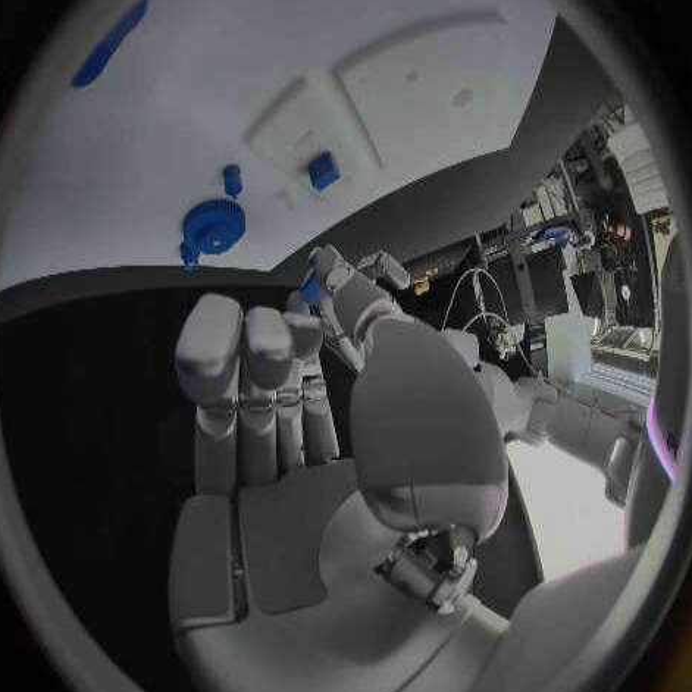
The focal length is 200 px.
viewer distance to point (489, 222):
40cm
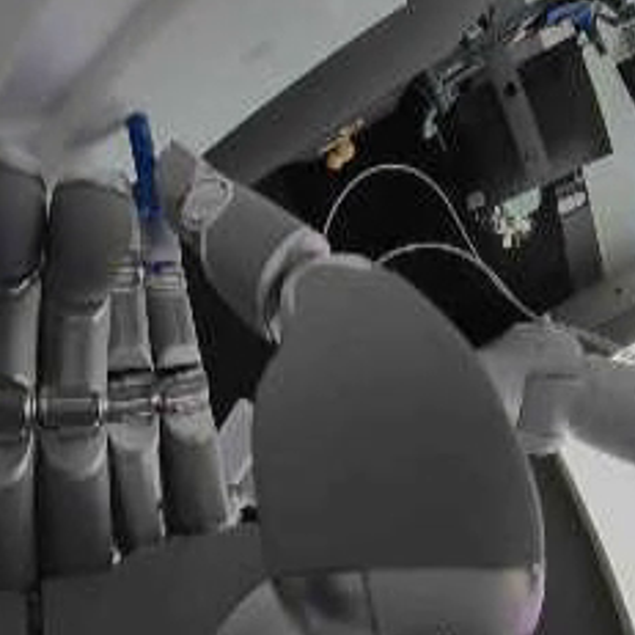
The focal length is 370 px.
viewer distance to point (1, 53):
5cm
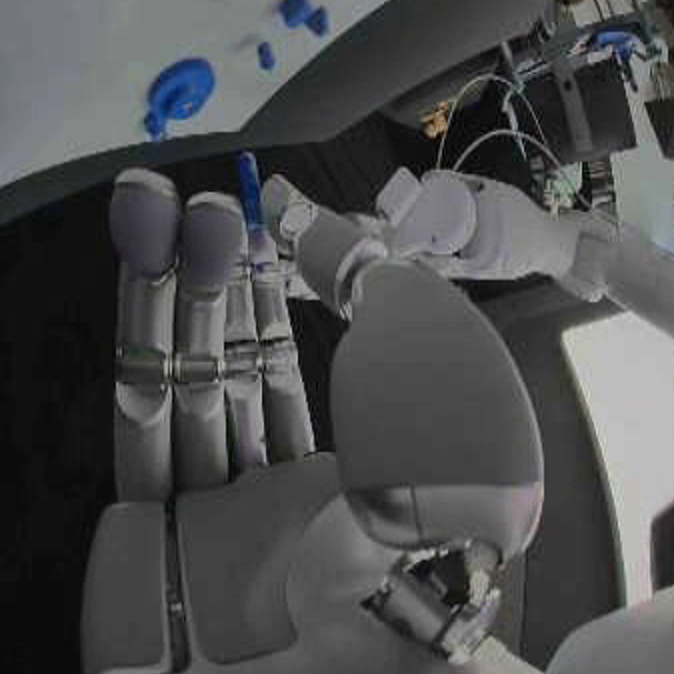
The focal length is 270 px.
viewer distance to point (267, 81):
24cm
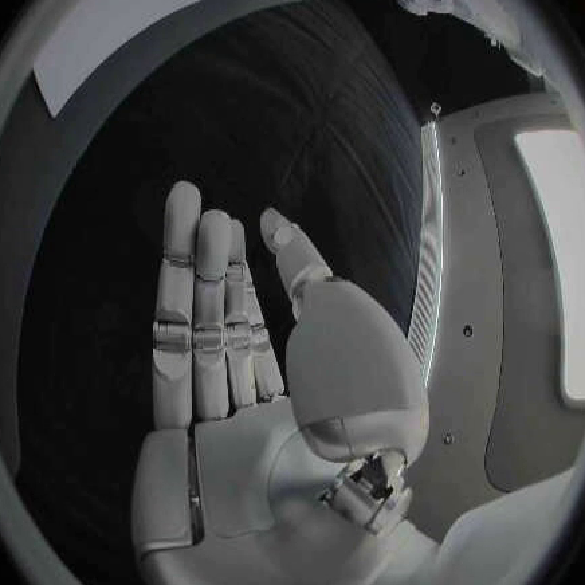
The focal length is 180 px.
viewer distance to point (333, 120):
81cm
